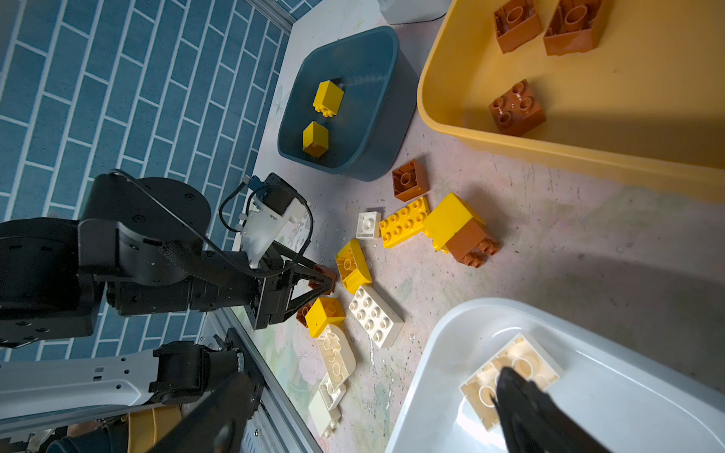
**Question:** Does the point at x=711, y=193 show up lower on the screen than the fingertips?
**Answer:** no

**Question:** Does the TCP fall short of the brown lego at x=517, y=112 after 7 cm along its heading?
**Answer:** yes

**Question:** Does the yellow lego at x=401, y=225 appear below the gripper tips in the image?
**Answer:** no

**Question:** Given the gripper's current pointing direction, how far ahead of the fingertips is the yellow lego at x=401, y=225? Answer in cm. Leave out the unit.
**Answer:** 20.2

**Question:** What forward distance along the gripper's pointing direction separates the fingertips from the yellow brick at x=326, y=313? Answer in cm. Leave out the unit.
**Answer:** 18.5

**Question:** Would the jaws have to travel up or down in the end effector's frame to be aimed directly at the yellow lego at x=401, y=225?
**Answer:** down

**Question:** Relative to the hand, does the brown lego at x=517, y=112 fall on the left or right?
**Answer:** right

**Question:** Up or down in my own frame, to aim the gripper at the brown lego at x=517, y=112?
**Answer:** up

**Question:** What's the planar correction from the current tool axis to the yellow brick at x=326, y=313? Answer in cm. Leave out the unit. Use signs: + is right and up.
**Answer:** -5.0, -13.8

